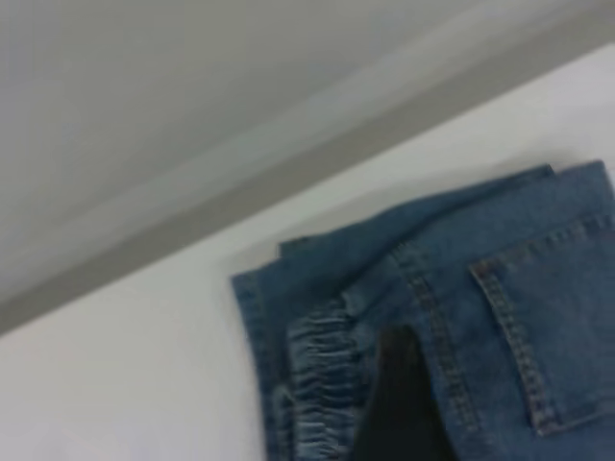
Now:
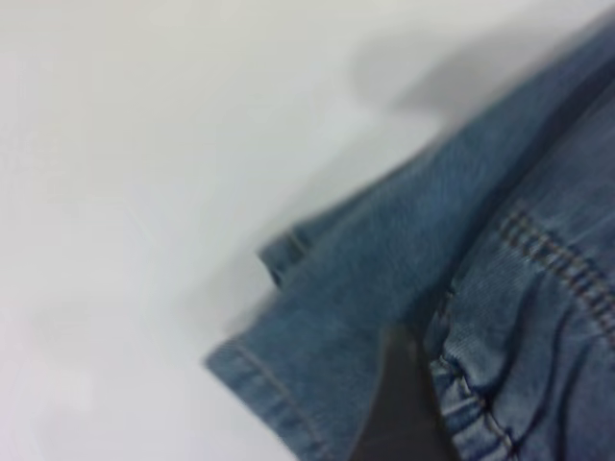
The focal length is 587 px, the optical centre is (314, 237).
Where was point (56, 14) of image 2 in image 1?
[419, 157]
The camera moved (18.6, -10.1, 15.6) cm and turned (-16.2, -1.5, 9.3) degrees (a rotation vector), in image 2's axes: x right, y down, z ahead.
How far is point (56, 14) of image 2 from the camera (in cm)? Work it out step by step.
Same point in image 1: (419, 157)
Lens distortion: small
With the camera's turn undone = (419, 157) rotated by (16.2, 1.5, -9.3) degrees = (415, -44)
Disparity in x = 415 - 56 = 359 px
Pixels from centre = 415 - 314 = 101 px
Depth = (focal length × move right - pixels from centre × move ahead) / disparity = (587 × 18.6 - 101 × 15.6) / 359 = (10918.2 - 1575.6) / 359 = 9342.6 / 359 = 26.0 cm
